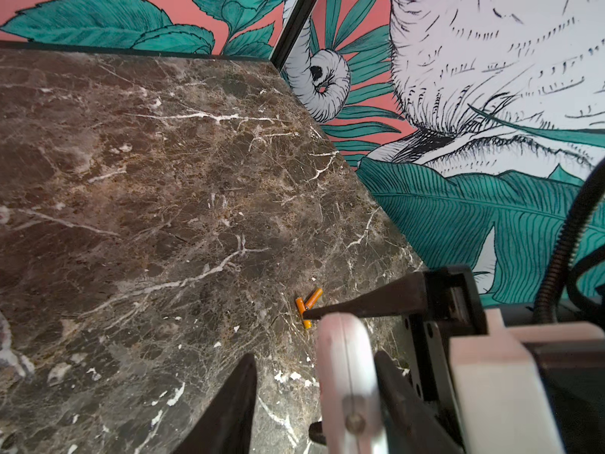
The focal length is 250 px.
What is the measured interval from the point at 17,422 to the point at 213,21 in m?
0.640

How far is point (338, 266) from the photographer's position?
1.573 ft

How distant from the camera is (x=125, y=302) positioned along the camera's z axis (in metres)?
0.285

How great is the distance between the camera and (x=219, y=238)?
376 mm

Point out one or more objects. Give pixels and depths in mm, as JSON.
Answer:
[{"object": "remote control", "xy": [343, 365], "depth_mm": 75}]

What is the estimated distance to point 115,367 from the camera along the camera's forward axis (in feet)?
0.848

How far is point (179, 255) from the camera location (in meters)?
0.337

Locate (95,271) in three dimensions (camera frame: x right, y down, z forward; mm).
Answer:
(-222, 44, 284)

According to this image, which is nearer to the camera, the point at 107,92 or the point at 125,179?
the point at 125,179

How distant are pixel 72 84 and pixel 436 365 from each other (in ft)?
1.706

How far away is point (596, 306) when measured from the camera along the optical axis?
5.31 inches

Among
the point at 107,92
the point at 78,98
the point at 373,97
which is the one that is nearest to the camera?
the point at 78,98

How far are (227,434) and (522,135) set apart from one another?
656 millimetres

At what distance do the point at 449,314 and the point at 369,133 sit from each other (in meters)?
0.608

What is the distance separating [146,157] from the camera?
1.221 ft

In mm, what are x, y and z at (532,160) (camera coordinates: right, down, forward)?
(462, -124, 488)

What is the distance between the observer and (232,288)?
0.355m

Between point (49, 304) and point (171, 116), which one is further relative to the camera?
point (171, 116)
